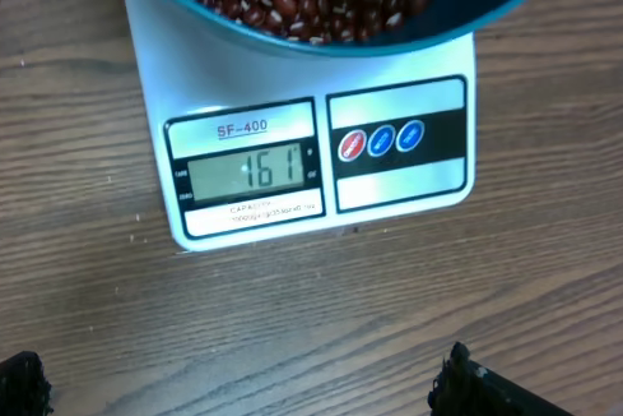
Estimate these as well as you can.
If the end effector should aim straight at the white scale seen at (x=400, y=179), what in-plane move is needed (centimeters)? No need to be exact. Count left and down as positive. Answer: -7, -1
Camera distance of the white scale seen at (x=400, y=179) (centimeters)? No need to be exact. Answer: 20
